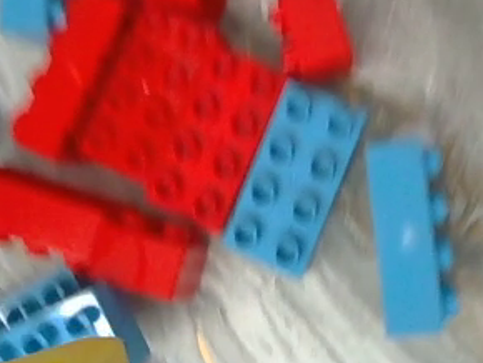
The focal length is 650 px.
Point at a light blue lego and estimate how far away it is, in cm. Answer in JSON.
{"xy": [410, 213], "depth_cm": 21.5}
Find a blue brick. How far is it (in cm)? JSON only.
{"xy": [55, 313], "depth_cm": 21.4}
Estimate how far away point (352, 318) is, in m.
0.244
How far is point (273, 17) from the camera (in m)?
0.229
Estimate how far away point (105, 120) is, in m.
0.240
